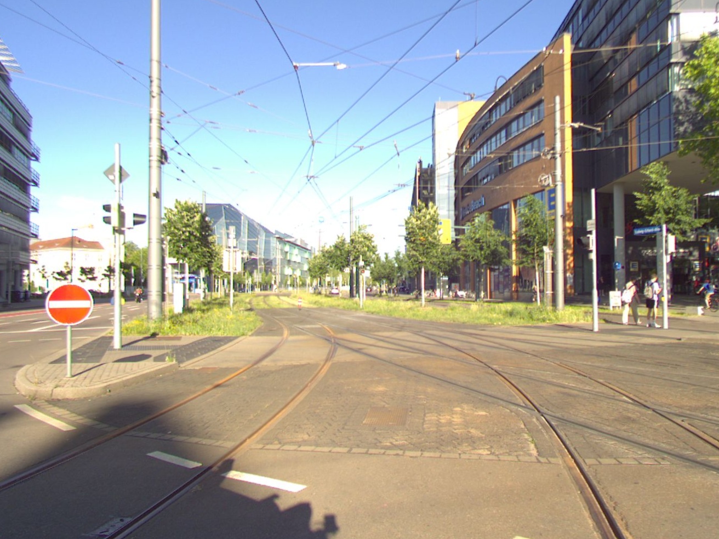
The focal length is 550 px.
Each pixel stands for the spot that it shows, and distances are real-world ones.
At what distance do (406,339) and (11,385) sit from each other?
882cm

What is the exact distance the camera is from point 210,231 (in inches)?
1196

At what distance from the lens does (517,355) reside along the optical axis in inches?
410

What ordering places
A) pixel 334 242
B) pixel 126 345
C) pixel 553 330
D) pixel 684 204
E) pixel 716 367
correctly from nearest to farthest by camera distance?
1. pixel 716 367
2. pixel 126 345
3. pixel 553 330
4. pixel 684 204
5. pixel 334 242

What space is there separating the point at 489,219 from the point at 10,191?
51.6 meters

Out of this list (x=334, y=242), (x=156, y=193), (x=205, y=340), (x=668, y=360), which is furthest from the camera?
(x=334, y=242)

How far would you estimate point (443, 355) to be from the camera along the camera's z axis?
10800 millimetres

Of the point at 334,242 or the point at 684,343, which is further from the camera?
the point at 334,242

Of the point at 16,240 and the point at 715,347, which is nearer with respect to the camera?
the point at 715,347

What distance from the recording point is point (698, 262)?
46875 mm

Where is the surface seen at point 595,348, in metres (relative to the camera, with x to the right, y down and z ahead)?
(4.87, 1.58, 11.11)

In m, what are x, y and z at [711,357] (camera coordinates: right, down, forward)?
(6.31, 1.53, 9.61)

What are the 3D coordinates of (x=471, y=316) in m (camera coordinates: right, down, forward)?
(4.59, 1.87, 22.20)

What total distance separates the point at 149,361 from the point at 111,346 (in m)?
3.01

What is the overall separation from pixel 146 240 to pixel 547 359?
14.7 meters

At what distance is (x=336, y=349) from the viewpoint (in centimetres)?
1245

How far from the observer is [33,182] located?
2837 inches

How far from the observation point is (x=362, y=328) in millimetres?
18507

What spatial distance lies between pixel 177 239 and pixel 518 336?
2026 centimetres

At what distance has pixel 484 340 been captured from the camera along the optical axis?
13.4 meters

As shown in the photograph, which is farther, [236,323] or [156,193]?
[236,323]

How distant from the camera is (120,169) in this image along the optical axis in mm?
12849

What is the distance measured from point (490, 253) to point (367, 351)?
37.3 metres
